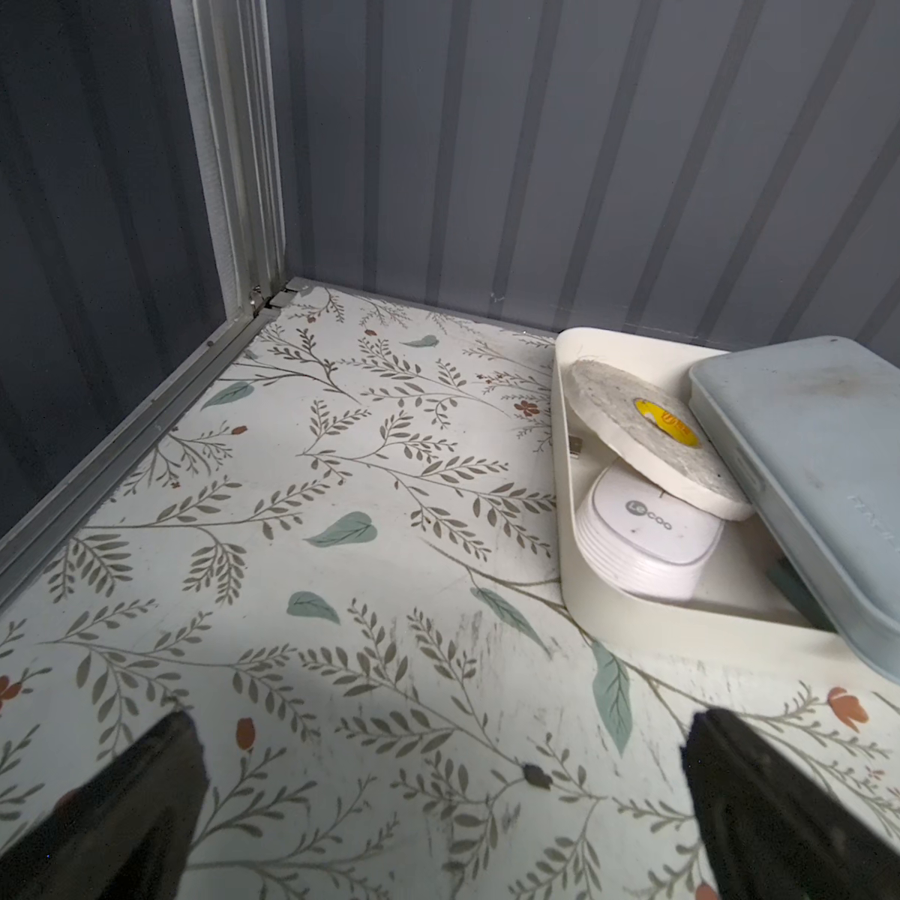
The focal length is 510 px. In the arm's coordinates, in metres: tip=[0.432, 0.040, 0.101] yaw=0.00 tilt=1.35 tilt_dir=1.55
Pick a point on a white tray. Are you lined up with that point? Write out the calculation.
White tray: pixel (567, 466)
Spot straight below the gripper: (414, 865)
Offset right in the picture ≈ 0.062 m
Offset up in the picture ≈ 0.128 m
Picture right, in the arm's axes = (cos(yaw), sin(yaw)) = (cos(0.00), sin(0.00)) = (1.000, 0.000)
Picture up, in the arm's axes = (-sin(yaw), cos(yaw)) = (0.000, 1.000)
Move = offset right * picture right + offset up * picture up = 0.062 * (1.000, 0.000) + 0.128 * (0.000, 1.000) = (0.062, 0.128) m
Goal = tip + move = (0.432, 0.040) + (0.062, 0.128) = (0.494, 0.168) m
Length of the move = sqrt(0.062^2 + 0.128^2) = 0.142 m
Lined up (within 0.02 m)? 0.142 >= 0.02, so no
